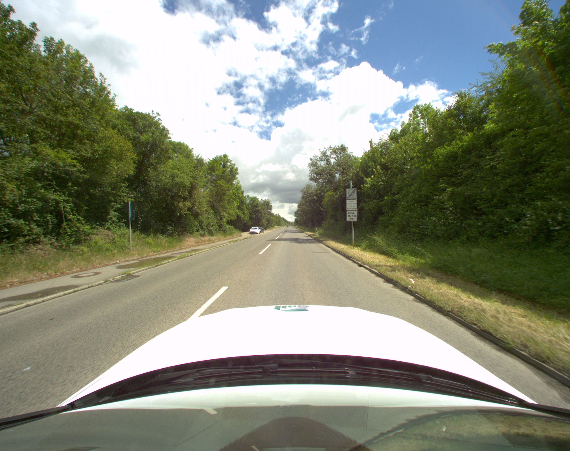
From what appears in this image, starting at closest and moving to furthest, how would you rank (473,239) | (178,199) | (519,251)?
(519,251)
(473,239)
(178,199)

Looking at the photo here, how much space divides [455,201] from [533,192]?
290 cm

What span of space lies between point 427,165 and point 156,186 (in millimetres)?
17420

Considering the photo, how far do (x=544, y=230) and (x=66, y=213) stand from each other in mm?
18304

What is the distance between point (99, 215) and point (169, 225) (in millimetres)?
6293

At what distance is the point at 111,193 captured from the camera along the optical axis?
41.5 ft

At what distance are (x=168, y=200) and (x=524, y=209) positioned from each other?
20.4 meters

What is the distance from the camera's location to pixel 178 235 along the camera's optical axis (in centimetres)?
1876

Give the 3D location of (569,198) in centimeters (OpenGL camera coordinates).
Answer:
(733, 66, -558)

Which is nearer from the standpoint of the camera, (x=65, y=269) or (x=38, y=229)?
(x=65, y=269)

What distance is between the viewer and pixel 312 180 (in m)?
21.9

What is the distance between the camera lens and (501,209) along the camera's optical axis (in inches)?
280

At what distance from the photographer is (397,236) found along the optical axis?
11.6 m

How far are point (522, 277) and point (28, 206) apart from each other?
1539cm

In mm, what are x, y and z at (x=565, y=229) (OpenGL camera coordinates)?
(7376, -141, -5680)

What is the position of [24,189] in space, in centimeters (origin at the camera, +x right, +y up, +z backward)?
(-975, 127, -786)

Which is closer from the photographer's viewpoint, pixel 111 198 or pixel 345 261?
pixel 345 261

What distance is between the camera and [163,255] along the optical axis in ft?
42.6

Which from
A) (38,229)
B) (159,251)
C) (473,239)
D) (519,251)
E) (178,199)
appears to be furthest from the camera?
(178,199)

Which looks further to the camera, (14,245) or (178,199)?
(178,199)

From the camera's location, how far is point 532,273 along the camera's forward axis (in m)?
4.61

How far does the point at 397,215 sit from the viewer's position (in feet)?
39.4

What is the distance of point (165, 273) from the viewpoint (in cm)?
763
